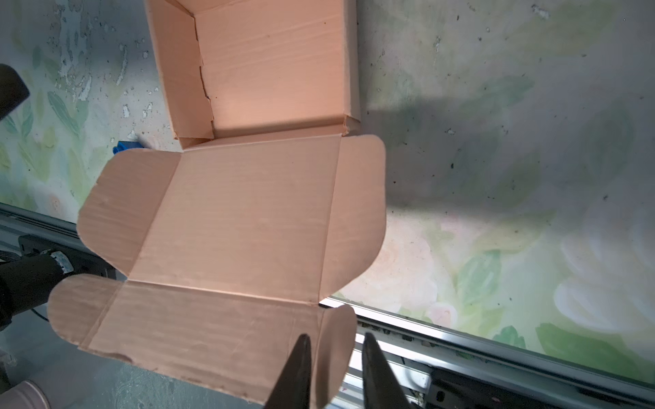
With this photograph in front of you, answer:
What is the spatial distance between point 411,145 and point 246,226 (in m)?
0.134

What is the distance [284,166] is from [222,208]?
0.157 feet

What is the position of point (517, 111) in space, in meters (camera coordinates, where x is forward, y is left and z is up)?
(0.157, -0.125, 0.066)

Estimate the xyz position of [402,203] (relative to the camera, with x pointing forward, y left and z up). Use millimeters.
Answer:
(191, -57, 8)

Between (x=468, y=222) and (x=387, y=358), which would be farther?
(x=387, y=358)

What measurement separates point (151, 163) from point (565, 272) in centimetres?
31.6

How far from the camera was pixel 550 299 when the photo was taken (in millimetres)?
174

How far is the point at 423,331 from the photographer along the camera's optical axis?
8.25 inches

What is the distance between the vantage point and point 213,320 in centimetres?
12.1

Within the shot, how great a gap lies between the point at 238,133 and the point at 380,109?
0.134 meters

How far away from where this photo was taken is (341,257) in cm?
11.4

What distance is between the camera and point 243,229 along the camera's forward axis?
141 millimetres

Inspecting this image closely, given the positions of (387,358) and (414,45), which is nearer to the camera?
(414,45)

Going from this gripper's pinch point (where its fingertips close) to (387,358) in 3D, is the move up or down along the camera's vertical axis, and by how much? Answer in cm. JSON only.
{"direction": "down", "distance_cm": 8.0}

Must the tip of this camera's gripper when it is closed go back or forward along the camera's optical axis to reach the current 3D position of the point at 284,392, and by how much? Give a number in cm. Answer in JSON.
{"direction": "back", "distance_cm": 2.9}

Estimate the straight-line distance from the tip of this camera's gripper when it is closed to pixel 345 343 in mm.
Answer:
6

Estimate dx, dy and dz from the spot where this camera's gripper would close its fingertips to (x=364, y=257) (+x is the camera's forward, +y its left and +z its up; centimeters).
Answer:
(1.4, -1.6, 3.1)

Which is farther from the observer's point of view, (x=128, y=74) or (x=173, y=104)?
(x=128, y=74)

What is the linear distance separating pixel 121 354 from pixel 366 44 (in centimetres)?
24.1

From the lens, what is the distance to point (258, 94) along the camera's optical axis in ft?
0.680

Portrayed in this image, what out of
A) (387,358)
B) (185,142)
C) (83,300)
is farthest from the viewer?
(387,358)

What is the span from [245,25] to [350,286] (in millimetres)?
236

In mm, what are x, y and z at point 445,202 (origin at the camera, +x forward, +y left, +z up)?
(182, -88, 8)

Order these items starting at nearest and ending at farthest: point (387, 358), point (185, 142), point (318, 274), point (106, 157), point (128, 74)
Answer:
point (318, 274) < point (185, 142) < point (387, 358) < point (128, 74) < point (106, 157)

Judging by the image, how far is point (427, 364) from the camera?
0.701 ft

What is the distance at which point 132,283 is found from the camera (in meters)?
0.147

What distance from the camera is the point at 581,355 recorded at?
17.5 cm
